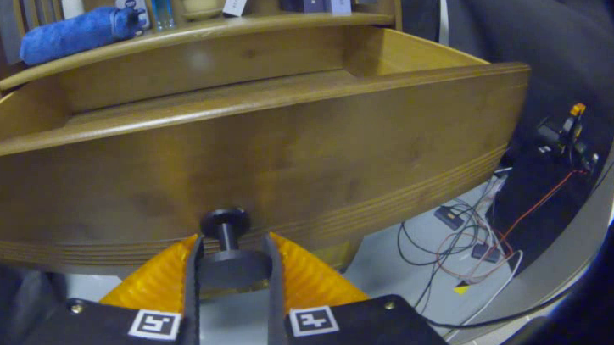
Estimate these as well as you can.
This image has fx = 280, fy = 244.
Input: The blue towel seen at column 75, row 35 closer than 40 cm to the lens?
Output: Yep.
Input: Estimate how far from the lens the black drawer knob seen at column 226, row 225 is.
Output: 14.2 cm.
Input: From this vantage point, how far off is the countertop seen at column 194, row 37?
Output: 24.2 cm.
